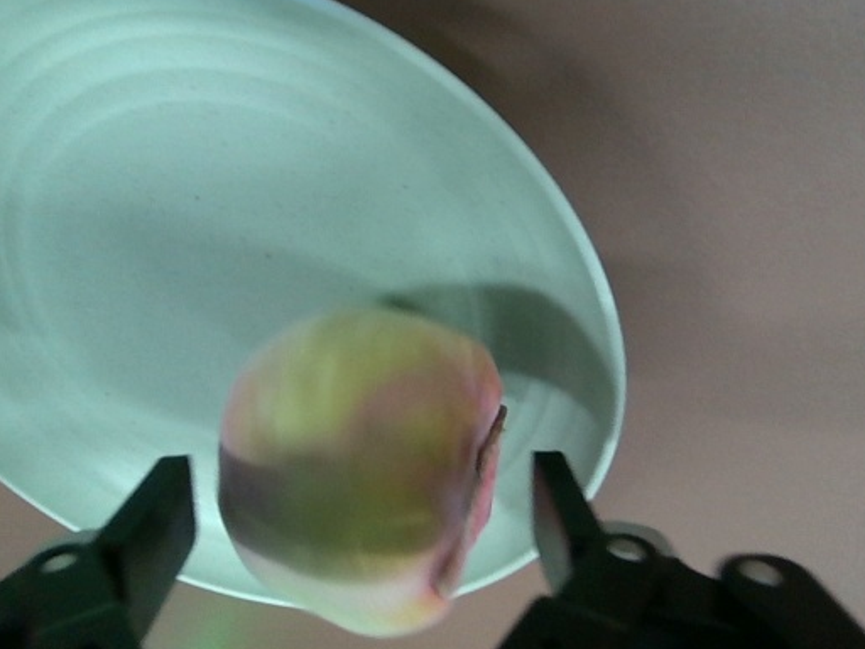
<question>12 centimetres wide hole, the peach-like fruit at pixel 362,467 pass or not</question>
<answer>Yep</answer>
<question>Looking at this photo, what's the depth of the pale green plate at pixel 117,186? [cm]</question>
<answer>18.6 centimetres</answer>
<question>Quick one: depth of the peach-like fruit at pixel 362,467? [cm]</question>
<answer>13.4 centimetres</answer>
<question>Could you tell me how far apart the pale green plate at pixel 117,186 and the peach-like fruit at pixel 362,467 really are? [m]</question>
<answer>0.110 metres</answer>
